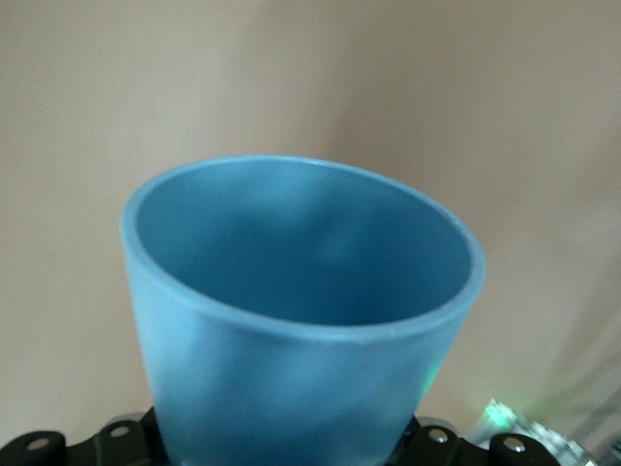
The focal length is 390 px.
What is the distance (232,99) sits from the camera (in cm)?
43.0

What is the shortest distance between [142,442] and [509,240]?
0.515 m

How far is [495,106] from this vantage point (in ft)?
1.535

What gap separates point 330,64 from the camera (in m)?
0.435

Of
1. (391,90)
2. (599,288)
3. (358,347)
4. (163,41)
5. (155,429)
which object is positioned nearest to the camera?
(358,347)

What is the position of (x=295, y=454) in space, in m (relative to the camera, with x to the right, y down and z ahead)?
(-0.003, 0.049, 0.085)

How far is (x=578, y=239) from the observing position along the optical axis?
52.1 centimetres

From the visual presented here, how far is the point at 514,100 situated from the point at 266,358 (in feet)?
1.657

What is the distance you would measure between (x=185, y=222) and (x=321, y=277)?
0.053 m

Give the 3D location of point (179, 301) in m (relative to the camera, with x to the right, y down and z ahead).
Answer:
(-0.024, 0.013, 0.071)

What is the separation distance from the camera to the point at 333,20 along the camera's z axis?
424 millimetres

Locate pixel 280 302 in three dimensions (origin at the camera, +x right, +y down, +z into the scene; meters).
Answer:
(-0.011, 0.027, 0.149)

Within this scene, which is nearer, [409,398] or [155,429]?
[409,398]

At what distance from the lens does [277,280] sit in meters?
0.146

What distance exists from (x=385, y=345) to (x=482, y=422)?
0.609m

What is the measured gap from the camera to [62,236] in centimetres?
43.4

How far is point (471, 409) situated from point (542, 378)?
4.47 inches

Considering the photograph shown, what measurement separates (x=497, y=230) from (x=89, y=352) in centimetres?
53.7

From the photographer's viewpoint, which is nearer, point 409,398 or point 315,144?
point 409,398

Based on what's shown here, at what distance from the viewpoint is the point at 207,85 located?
1.386 feet

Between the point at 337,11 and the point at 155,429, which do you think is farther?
the point at 337,11

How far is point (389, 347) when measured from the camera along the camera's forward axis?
0.072m

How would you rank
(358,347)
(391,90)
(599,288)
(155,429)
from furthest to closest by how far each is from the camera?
1. (599,288)
2. (391,90)
3. (155,429)
4. (358,347)
